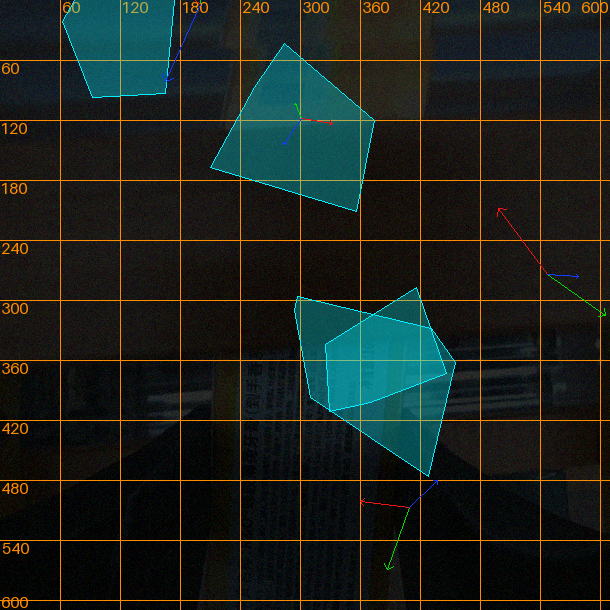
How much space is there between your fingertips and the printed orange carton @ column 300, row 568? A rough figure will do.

The printed orange carton @ column 300, row 568 is 4 centimetres away.

